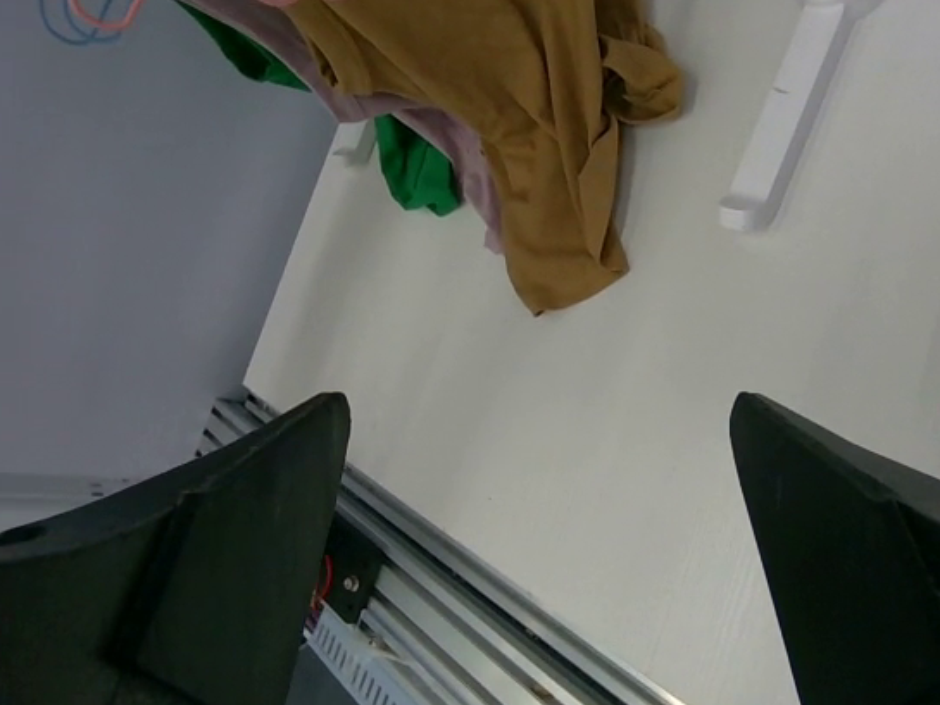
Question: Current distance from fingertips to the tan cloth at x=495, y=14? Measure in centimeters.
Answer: 44.3

